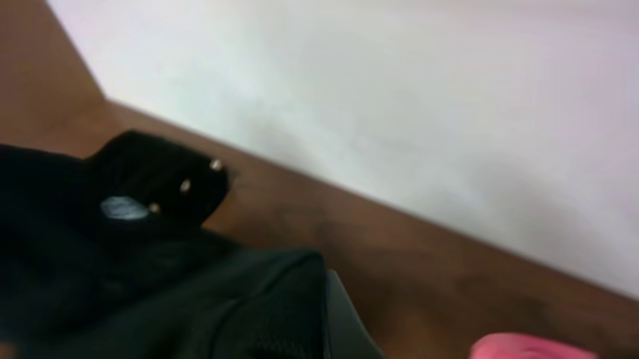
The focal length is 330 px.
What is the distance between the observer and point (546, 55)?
322mm

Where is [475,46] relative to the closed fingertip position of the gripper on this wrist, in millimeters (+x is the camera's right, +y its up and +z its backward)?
(174, 178, -255)

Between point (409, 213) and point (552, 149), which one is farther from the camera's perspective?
point (409, 213)

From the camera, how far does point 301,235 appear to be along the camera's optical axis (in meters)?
0.57

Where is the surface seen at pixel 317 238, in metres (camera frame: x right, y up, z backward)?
(0.001, -0.106, -0.560)

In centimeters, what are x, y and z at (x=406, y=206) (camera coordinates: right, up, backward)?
(16.0, -5.2, -57.4)

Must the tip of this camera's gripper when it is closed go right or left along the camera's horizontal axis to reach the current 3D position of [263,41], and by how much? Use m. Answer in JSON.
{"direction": "left", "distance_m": 0.083}

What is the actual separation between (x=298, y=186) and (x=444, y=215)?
27.8cm

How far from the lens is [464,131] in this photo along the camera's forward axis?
421 millimetres

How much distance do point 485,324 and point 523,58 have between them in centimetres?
34.2

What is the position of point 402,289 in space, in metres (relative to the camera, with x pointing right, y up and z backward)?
(0.129, -0.168, -0.483)

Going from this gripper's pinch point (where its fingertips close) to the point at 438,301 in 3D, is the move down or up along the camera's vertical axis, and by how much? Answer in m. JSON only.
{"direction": "down", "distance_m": 0.145}

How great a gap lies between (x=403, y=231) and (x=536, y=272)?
20.2 centimetres

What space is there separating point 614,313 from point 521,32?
1.316 feet

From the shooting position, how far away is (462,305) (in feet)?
1.51

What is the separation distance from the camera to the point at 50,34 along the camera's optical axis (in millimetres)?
800

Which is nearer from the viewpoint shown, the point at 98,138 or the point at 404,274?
the point at 404,274

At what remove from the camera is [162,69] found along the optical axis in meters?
0.70

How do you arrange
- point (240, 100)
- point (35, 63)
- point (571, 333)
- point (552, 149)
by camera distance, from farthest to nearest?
point (35, 63) → point (240, 100) → point (571, 333) → point (552, 149)

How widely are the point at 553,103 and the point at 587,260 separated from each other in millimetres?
254

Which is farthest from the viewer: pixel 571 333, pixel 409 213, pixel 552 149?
pixel 409 213

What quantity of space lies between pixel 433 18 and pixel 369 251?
1.150 ft

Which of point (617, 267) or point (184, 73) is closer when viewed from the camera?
point (617, 267)

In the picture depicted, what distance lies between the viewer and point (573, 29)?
29.8 centimetres

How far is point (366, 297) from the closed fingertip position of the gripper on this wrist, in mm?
418

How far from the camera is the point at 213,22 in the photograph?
1.752ft

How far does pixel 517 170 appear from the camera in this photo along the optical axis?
417mm
